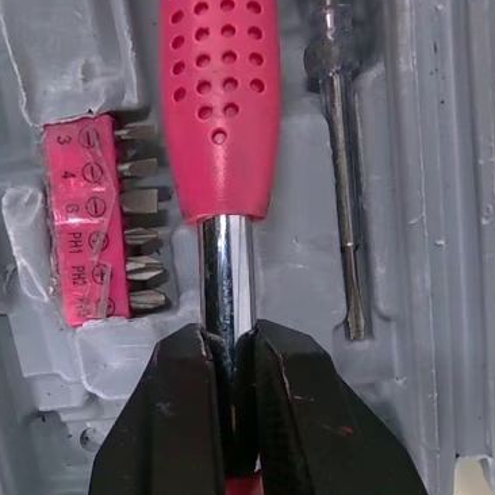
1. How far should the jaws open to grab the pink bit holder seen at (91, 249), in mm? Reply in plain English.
To fit around the pink bit holder seen at (91, 249), the fingers should spread 17 mm.
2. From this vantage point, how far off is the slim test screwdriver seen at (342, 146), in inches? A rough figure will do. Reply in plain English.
The depth of the slim test screwdriver seen at (342, 146) is 5 in.
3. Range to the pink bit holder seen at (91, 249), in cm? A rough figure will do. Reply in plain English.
The pink bit holder seen at (91, 249) sits 12 cm from the camera.
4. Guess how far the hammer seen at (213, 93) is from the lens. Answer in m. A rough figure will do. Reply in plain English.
The depth of the hammer seen at (213, 93) is 0.09 m.
